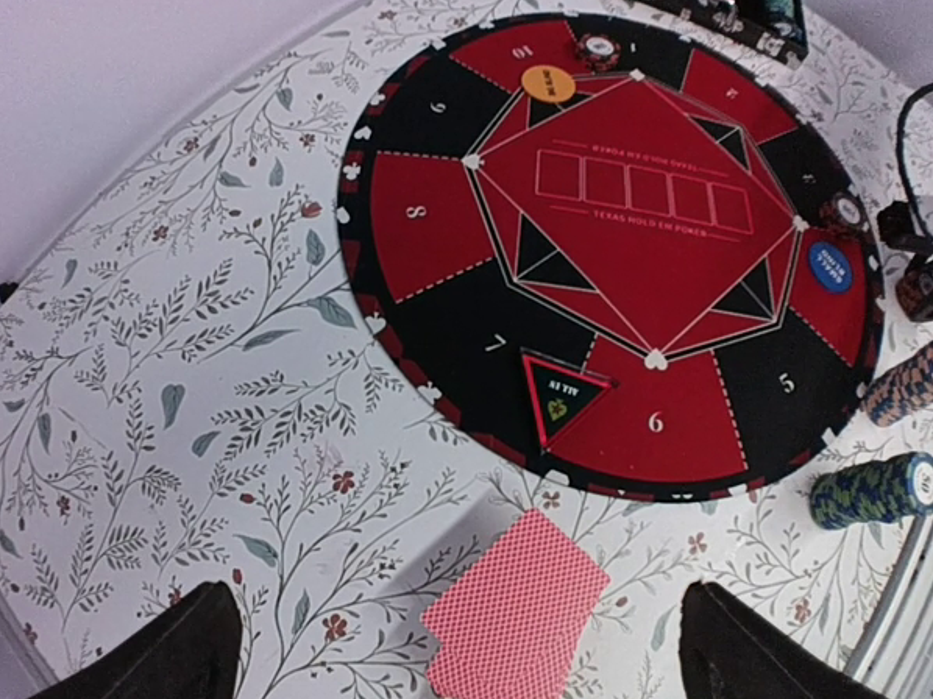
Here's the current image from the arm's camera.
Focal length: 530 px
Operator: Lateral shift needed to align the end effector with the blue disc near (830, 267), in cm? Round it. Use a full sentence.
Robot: The sideways correction needed to align the end effector with the blue disc near (830, 267) is 32 centimetres to the right.
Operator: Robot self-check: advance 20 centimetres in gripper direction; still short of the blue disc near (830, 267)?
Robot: Yes.
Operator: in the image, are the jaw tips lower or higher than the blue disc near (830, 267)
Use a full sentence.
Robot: The jaw tips are lower in the image.
